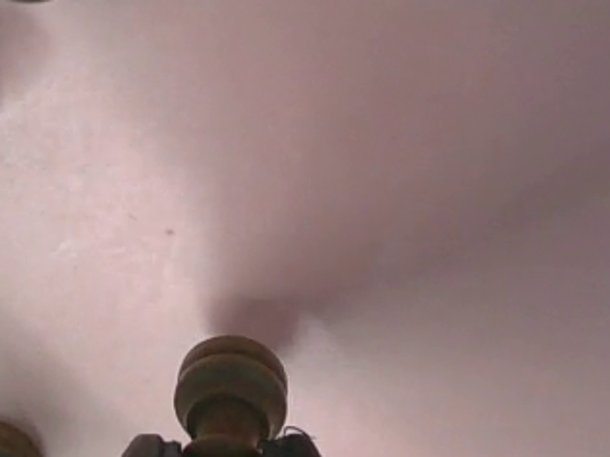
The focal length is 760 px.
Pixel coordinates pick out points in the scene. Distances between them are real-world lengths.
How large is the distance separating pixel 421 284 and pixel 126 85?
49mm

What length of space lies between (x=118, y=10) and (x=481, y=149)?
50mm

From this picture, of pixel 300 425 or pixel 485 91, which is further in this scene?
pixel 300 425

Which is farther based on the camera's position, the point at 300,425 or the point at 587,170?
the point at 300,425

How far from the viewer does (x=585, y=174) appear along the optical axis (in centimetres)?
10.1

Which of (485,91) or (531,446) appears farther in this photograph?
(531,446)

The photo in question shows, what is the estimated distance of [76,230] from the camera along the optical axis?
109 mm

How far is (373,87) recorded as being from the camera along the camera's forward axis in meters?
0.098

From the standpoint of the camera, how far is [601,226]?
4.06 inches

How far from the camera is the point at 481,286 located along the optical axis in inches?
4.25

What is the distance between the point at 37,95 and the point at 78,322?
0.037m

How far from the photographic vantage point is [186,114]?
10.1cm

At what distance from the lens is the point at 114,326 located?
0.116 metres

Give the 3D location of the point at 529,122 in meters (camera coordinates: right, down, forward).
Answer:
(0.028, -0.013, 0.098)

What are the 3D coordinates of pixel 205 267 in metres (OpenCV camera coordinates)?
(-0.015, 0.006, 0.110)

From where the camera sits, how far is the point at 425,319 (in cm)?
11.1

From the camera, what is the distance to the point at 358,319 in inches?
4.40

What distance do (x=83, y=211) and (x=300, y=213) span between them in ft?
0.103

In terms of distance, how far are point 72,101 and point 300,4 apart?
0.110 ft

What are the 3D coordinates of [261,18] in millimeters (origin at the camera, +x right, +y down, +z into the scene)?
(-6, -27, 95)
